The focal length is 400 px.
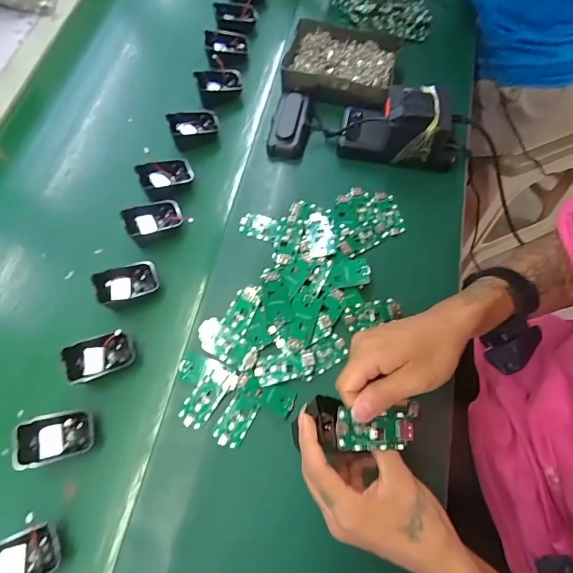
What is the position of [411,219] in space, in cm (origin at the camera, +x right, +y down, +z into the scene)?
(16.3, -8.8, 51.8)

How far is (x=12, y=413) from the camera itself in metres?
0.707

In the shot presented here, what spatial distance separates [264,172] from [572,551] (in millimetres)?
541

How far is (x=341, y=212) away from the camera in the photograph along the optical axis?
1.680 ft

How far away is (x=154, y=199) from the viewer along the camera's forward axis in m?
0.520

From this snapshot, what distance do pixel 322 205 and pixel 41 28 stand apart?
0.635m

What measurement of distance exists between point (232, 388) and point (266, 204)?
0.239 m

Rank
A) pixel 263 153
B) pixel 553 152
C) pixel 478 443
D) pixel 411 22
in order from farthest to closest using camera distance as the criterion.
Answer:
pixel 553 152
pixel 411 22
pixel 263 153
pixel 478 443

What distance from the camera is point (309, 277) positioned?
47.2 cm

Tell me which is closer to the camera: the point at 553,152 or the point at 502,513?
the point at 502,513

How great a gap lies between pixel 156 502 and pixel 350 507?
211mm

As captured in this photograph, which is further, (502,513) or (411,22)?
(411,22)

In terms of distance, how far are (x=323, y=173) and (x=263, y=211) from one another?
0.360 ft

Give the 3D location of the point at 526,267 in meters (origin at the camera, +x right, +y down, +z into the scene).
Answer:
(0.241, -0.020, 0.397)

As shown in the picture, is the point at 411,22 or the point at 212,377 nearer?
the point at 212,377

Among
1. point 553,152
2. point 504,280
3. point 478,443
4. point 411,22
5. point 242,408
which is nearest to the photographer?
point 504,280

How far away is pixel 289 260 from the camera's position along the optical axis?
482 mm

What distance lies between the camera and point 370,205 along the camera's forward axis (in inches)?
20.40

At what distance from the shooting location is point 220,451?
410 mm

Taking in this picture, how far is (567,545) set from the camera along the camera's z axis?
39.6 cm

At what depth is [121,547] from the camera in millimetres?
379

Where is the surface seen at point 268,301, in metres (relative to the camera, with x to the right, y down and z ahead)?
(-0.020, 0.018, 0.453)

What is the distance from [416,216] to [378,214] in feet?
0.170
